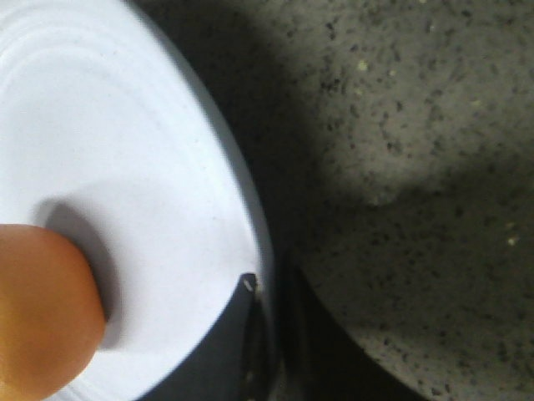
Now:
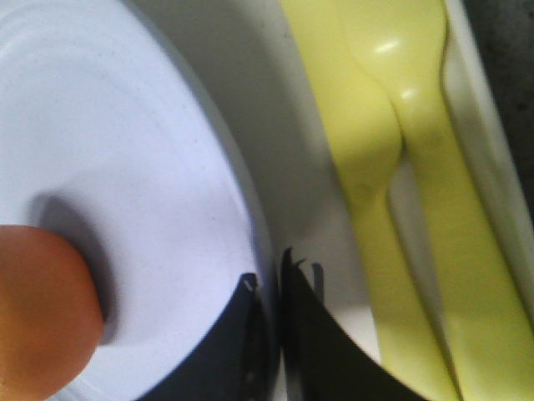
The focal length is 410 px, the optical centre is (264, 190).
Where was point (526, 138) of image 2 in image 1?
out of view
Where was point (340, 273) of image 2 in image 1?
out of view
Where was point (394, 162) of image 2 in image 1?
out of view
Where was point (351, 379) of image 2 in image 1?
on the gripper
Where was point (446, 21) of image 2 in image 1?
out of view
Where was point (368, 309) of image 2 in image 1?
out of view
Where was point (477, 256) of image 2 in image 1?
out of view
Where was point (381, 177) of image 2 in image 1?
out of view
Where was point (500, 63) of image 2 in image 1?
out of view
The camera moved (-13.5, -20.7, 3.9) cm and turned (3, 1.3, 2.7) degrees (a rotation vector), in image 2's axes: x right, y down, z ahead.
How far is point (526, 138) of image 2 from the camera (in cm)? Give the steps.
In image 1: out of view, so can't triangulate
Depth ≈ 10.8 cm
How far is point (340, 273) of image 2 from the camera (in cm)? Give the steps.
In image 1: out of view, so can't triangulate
Depth ≈ 13.6 cm
